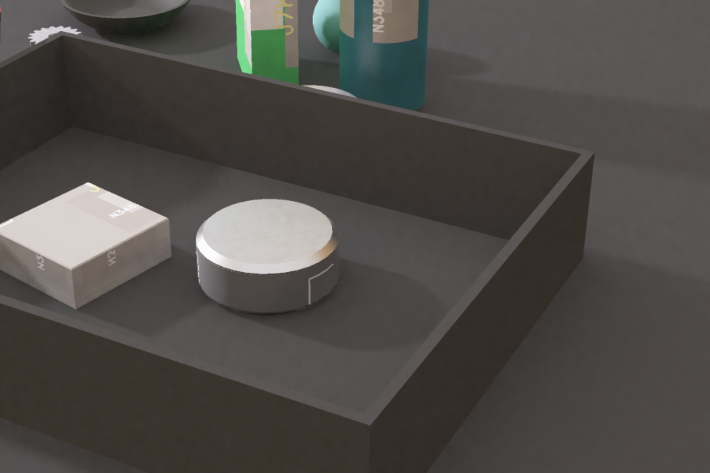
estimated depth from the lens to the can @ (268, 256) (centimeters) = 79.0
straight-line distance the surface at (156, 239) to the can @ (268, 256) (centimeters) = 8.7
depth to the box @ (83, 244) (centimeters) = 81.2
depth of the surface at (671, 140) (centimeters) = 101.3
